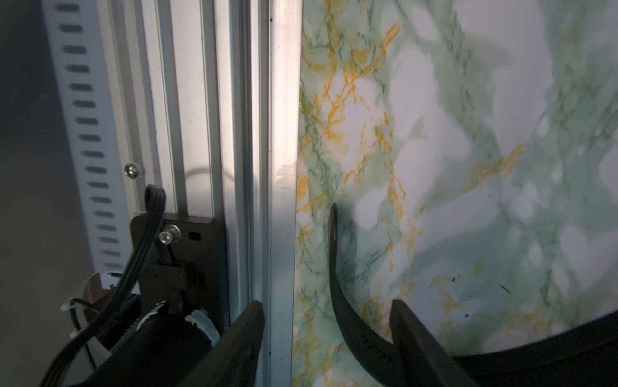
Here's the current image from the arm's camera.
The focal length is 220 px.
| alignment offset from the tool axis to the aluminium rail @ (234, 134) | left by 0.057 meters; up by 0.055 meters |
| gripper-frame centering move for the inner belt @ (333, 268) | right by 0.009 meters; down by 0.023 meters |
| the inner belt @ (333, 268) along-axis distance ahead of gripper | 0.048 meters |
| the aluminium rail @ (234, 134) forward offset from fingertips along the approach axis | 0.078 meters |
